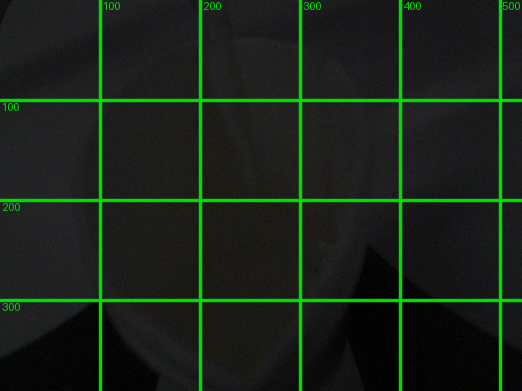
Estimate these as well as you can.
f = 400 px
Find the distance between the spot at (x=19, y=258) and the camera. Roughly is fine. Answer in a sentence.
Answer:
The range from the camera to the spot at (x=19, y=258) is 240 mm.
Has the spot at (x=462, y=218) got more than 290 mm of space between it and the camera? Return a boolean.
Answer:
false
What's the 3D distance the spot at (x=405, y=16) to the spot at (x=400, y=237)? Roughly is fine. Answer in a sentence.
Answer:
The straight-line distance between the spot at (x=405, y=16) and the spot at (x=400, y=237) is 188 mm.
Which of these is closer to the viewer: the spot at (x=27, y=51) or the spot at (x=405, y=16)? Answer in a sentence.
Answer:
Measured from the camera, the closer of the spot at (x=27, y=51) and the spot at (x=405, y=16) is the spot at (x=405, y=16).
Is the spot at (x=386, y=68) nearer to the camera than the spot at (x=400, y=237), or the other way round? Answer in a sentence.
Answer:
Weighing the spot at (x=400, y=237) against the spot at (x=386, y=68) for camera distance, the nearer is the spot at (x=400, y=237).
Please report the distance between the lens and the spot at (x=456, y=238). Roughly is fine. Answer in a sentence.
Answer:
The camera is separated from the spot at (x=456, y=238) by 175 mm.
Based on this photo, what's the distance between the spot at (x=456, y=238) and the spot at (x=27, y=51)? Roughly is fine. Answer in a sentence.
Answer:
The distance of the spot at (x=456, y=238) from the spot at (x=27, y=51) is about 474 mm.
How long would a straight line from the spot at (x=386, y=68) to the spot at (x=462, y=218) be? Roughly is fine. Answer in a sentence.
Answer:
The spot at (x=386, y=68) and the spot at (x=462, y=218) sit about 121 mm from each other.
